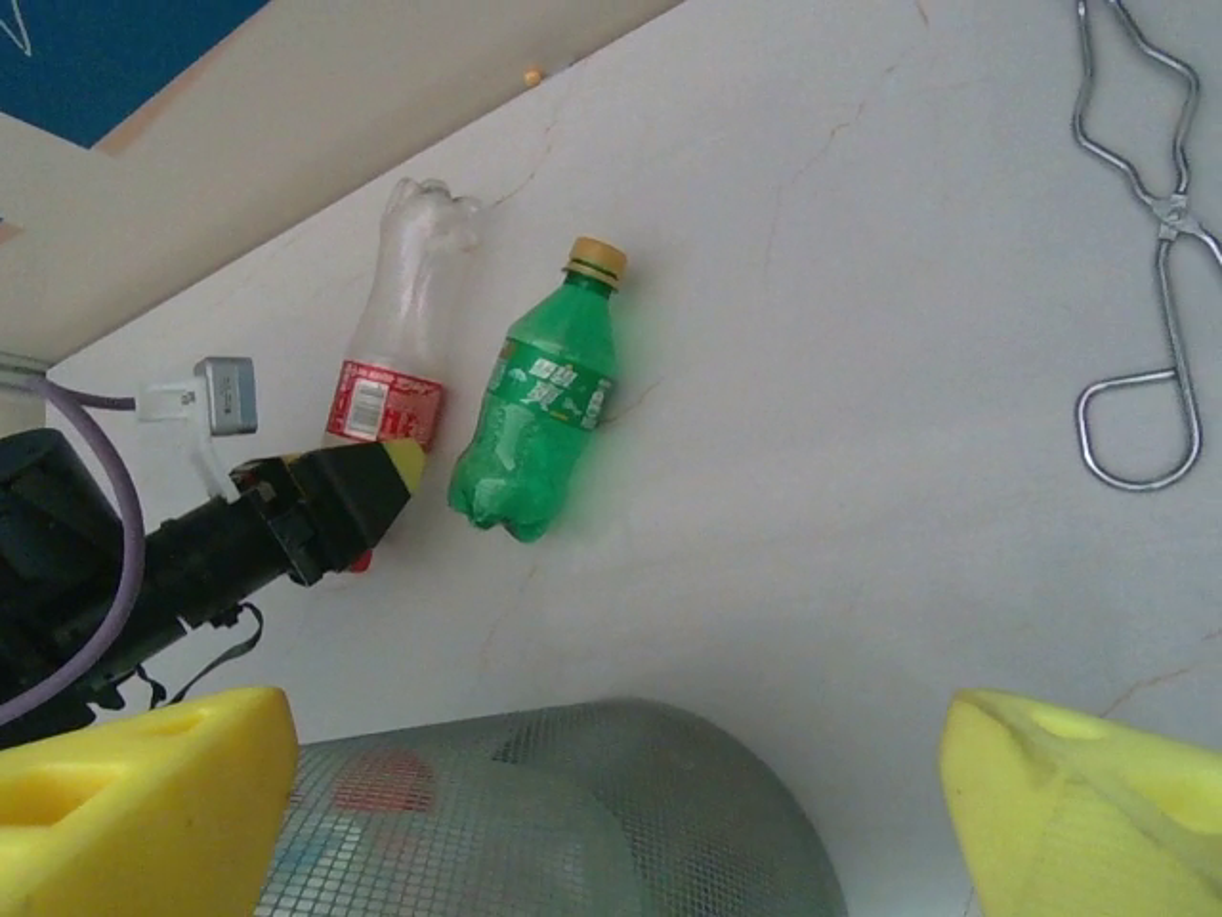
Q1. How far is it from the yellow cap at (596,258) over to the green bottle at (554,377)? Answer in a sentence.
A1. The yellow cap at (596,258) and the green bottle at (554,377) are 0.067 m apart.

